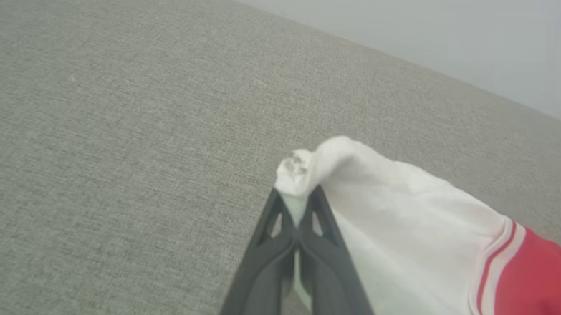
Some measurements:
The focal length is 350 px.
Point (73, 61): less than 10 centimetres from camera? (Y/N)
N.
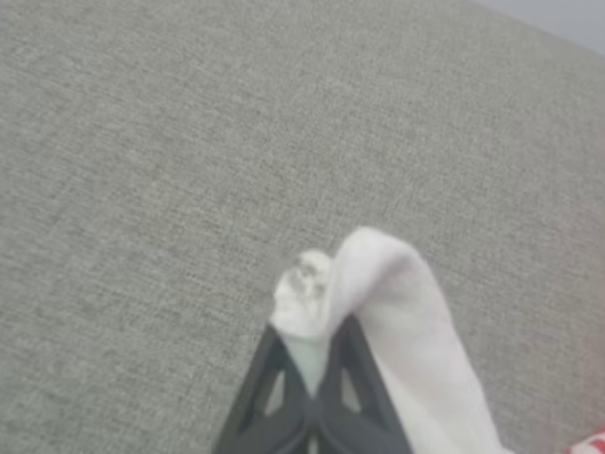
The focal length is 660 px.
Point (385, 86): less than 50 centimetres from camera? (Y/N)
Y.
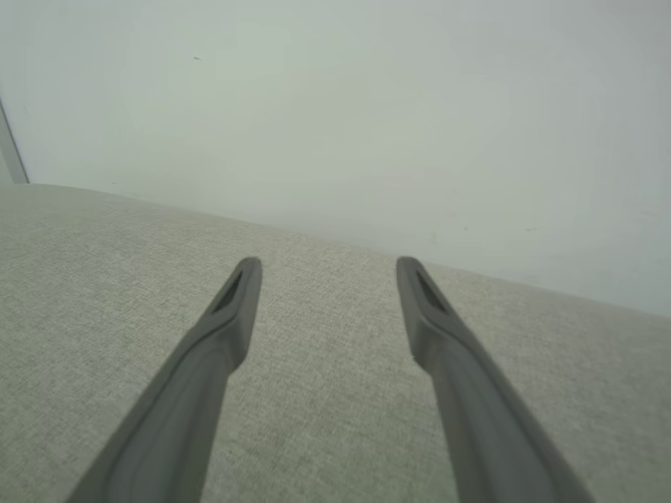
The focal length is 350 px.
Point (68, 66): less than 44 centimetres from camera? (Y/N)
N.
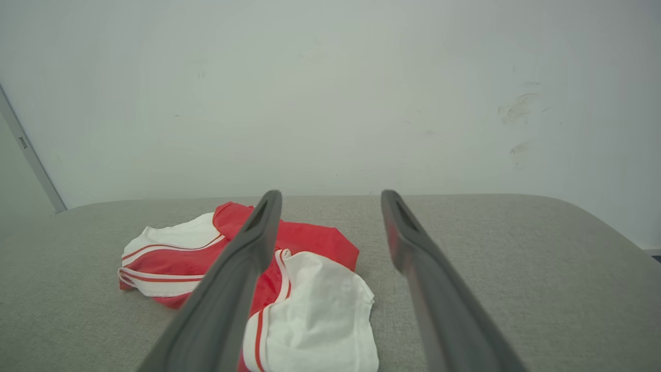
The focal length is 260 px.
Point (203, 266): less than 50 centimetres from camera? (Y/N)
Y.
